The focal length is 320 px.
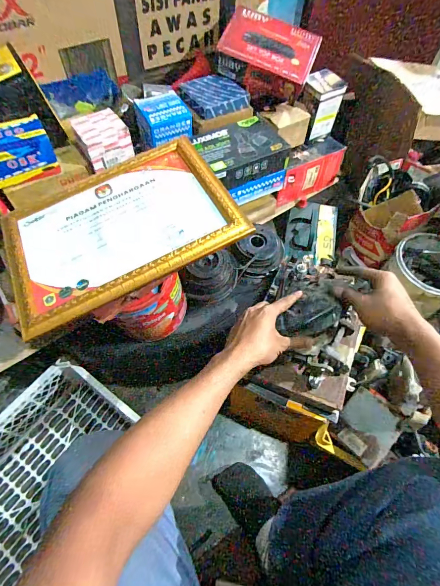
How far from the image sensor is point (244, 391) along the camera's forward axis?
0.776m

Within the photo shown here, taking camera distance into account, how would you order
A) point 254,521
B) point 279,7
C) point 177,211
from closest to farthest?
point 177,211 < point 254,521 < point 279,7

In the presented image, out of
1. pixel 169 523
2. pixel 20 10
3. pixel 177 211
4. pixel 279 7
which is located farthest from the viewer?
pixel 279 7

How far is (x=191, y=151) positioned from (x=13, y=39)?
1.221 ft

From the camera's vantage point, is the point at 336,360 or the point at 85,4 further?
the point at 85,4

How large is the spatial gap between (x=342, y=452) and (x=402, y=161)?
2.536 feet

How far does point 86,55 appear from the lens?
2.151ft

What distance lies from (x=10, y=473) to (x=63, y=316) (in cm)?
49.3

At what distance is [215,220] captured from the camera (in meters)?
0.485

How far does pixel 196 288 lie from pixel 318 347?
26.8 centimetres

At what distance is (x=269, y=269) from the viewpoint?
2.379 feet

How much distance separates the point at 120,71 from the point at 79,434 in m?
0.798

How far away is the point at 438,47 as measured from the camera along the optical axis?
1244mm

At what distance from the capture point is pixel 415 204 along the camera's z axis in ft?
2.671

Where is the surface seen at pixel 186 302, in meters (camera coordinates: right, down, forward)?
(-0.068, 0.020, 0.656)

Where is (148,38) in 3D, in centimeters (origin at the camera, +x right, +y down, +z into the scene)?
(-14.8, -53.0, 68.8)

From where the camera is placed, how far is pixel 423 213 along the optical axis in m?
0.807

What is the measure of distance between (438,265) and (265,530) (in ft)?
2.371

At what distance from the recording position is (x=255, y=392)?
2.540ft

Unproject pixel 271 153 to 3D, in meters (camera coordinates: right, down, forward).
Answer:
(0.101, -0.271, 0.638)

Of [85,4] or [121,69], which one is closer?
[85,4]

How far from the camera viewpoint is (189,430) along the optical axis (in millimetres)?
364

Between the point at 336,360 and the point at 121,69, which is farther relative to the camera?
the point at 121,69
